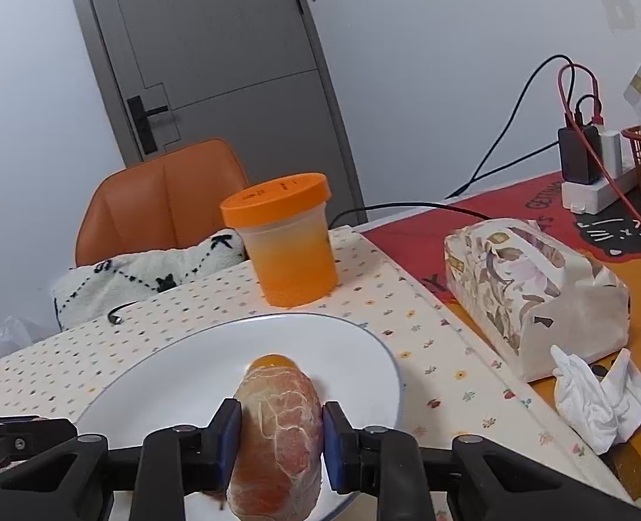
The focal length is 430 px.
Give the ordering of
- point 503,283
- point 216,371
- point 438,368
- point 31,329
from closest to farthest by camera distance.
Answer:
point 503,283 < point 438,368 < point 216,371 < point 31,329

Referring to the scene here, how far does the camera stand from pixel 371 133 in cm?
158.2

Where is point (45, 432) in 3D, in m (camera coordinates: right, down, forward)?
(-0.157, 0.095, 0.198)

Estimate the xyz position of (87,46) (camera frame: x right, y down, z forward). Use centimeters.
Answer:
(-89.0, -87.7, 139.2)

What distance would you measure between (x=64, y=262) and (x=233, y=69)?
1.06 metres

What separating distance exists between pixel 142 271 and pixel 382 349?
0.74 metres

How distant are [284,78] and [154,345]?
152.9cm

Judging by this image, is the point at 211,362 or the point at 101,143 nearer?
the point at 211,362

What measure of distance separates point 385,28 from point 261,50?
642 mm

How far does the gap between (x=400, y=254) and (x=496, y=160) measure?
2.123 ft

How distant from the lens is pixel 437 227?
51.2 centimetres

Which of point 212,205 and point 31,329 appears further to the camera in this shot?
point 31,329

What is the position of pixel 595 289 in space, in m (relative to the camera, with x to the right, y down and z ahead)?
(0.164, 0.013, 0.222)

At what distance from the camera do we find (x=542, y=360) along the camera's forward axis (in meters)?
0.23

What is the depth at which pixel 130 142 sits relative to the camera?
156.2 cm

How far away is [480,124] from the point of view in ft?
3.20

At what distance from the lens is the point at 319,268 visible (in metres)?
0.41

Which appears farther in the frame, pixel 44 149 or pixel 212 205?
pixel 44 149

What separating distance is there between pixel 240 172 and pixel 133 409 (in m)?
0.67

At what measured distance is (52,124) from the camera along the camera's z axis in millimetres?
1443

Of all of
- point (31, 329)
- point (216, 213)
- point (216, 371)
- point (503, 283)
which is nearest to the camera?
point (503, 283)

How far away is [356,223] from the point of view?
1.95 meters

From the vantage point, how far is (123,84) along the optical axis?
4.890ft
